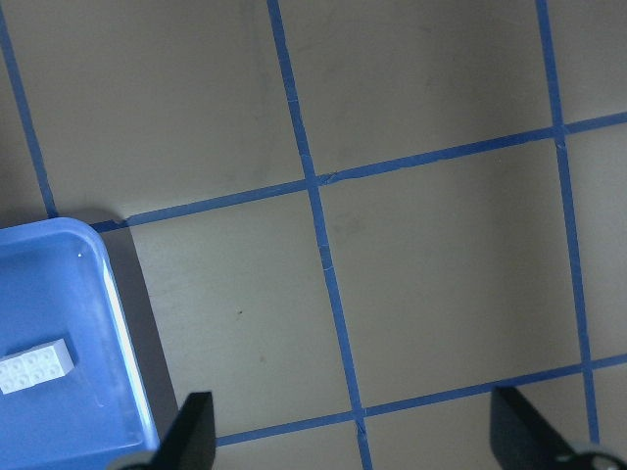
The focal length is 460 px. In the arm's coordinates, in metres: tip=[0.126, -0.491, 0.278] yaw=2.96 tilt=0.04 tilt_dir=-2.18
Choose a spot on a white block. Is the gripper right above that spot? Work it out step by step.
White block: pixel (44, 362)
Spot straight below the gripper: (324, 271)
Offset right in the picture ≈ -0.265 m
Offset up in the picture ≈ -0.077 m
Picture right, in the arm's axes = (cos(yaw), sin(yaw)) = (cos(2.96), sin(2.96)) = (-0.984, 0.181)
Picture up, in the arm's axes = (-sin(yaw), cos(yaw)) = (-0.181, -0.984)
Move = offset right × picture right + offset up × picture up = -0.265 × (-0.984, 0.181) + (-0.077) × (-0.181, -0.984) = (0.275, 0.028) m
New position = tip + move = (0.126, -0.491) + (0.275, 0.028) = (0.401, -0.463) m
Length of the move = √(0.275² + 0.028²) = 0.276 m
Lined up (within 0.02 m)? 0.276 ≥ 0.02, so no
